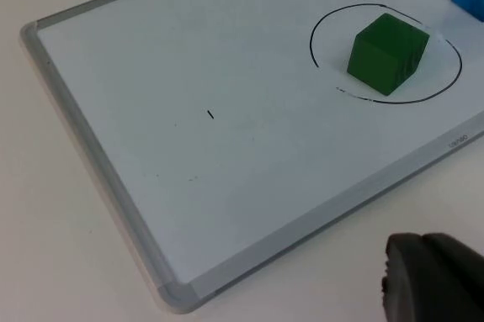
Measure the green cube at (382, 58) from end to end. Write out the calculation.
Physical size ≈ 6.9 cm
Opposite edges: (368, 85), (403, 21)
Apparent size = √((403 − 368)² + (85 − 21)²) = 73 px
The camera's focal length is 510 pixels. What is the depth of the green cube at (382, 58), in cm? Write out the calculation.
Distance = focal length × physical size / apparent size = 510 × 6.9 / 73 = 48.2 cm
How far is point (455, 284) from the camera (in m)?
0.09
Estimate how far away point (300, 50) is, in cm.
55.8
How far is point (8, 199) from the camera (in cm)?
45.4
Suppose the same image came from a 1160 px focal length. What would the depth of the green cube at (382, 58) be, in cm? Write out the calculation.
Distance = focal length × physical size / apparent size = 1160 × 6.9 / 73 = 109.6 cm
